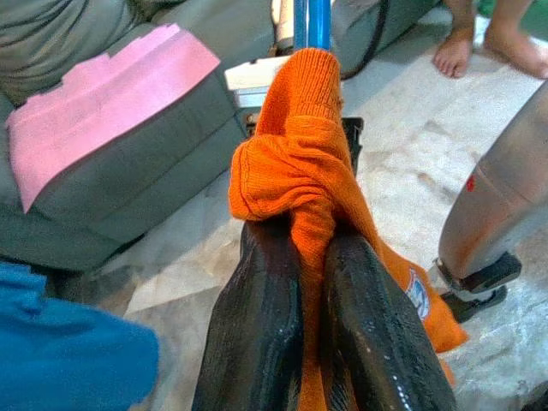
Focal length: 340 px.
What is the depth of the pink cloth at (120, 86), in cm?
83.1
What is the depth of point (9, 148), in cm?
86.2
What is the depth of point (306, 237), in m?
0.077
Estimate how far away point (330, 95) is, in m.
0.083
